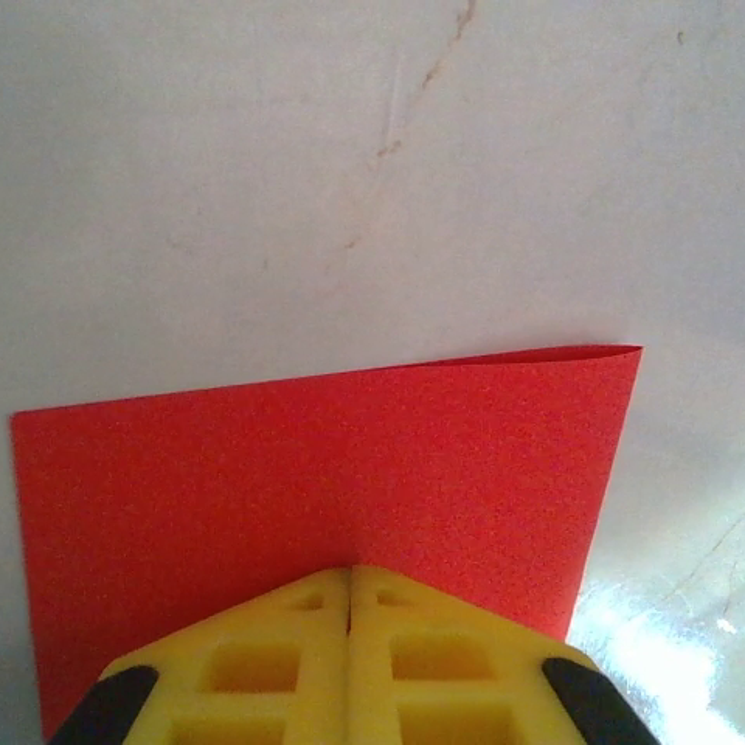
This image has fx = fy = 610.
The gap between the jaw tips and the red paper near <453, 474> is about 1.0 in.
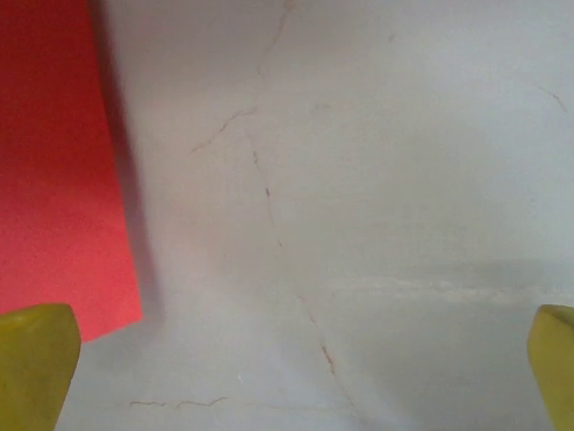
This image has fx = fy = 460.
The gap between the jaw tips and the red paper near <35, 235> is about 6.5 in.
